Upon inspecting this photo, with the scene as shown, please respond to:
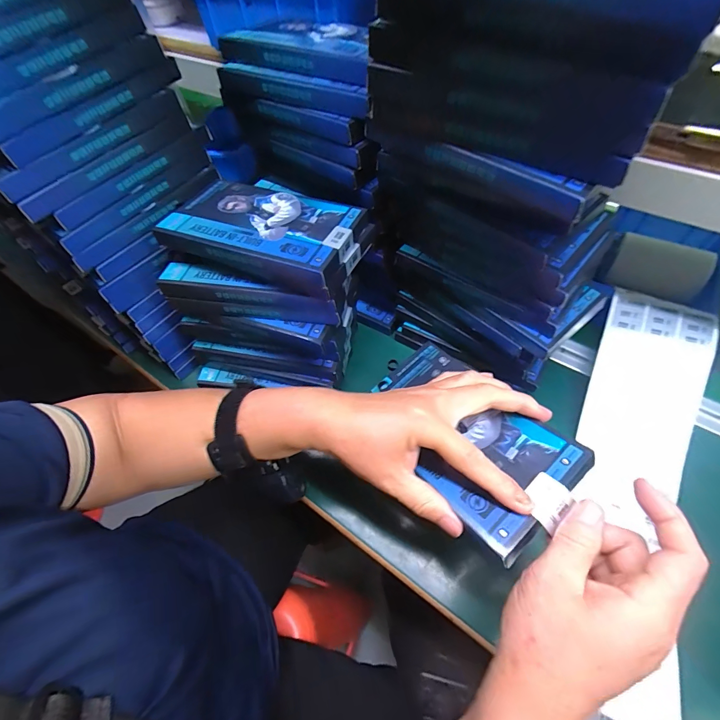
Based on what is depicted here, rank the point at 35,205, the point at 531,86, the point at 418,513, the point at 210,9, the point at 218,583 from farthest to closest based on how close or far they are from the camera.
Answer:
1. the point at 210,9
2. the point at 218,583
3. the point at 35,205
4. the point at 418,513
5. the point at 531,86

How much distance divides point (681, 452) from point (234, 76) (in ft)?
1.854

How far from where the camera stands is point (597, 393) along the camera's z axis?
0.377 metres

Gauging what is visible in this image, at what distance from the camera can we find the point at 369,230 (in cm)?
33.9

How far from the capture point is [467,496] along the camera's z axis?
0.807 ft

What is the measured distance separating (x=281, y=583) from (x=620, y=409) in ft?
1.690

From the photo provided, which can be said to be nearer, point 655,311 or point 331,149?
point 331,149

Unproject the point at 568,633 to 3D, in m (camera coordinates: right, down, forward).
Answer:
(0.104, 0.137, 0.179)

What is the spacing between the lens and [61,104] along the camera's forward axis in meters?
0.269

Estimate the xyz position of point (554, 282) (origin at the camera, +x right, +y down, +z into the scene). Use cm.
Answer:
(14.8, -5.9, 27.2)

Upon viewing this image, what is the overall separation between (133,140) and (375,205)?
0.720 feet

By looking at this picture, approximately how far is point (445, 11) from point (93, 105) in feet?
0.891

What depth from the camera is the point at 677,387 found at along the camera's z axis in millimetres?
361

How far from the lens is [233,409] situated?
0.291 metres

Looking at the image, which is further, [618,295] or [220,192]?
[618,295]

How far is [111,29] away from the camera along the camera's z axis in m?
0.274

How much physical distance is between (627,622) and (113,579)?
0.283 m

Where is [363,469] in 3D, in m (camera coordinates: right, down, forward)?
(0.002, 0.077, 0.251)

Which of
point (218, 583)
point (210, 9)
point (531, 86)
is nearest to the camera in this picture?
point (531, 86)

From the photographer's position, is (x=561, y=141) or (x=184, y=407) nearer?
(x=561, y=141)

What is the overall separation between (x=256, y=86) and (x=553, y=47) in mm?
258

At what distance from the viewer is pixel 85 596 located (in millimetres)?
202

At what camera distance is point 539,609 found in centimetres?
18.9
